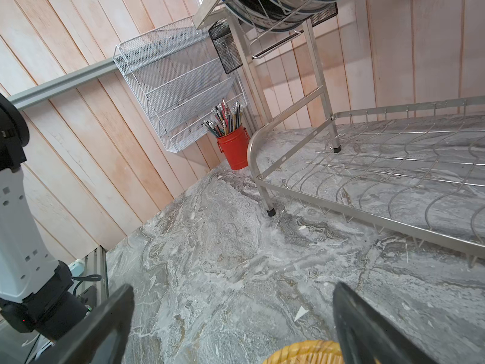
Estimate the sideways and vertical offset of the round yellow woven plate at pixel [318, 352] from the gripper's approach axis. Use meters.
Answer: 0.082 meters right, then 0.134 meters down
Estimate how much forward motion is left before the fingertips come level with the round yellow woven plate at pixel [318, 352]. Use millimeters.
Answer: 40 millimeters
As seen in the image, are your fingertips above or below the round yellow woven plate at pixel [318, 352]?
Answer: above
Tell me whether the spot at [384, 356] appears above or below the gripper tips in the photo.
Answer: below
